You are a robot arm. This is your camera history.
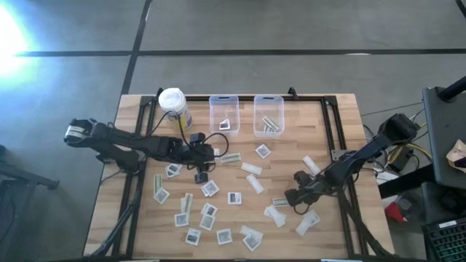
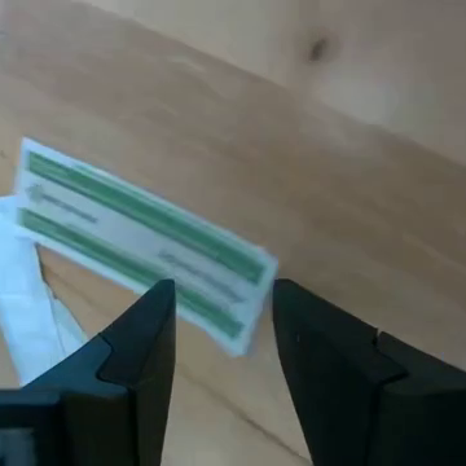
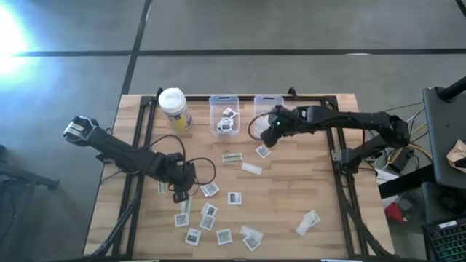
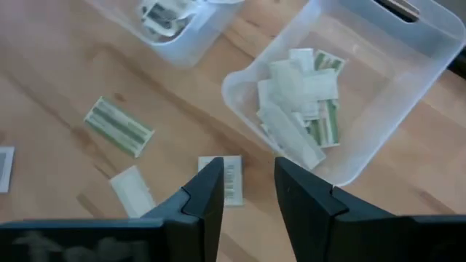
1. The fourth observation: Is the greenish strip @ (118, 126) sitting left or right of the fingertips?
left
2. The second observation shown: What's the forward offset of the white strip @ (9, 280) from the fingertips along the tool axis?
approximately 5.1 cm
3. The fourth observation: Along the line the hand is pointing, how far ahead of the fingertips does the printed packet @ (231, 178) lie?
approximately 14.1 cm
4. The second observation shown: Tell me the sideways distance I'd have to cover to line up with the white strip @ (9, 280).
left by 8.2 cm
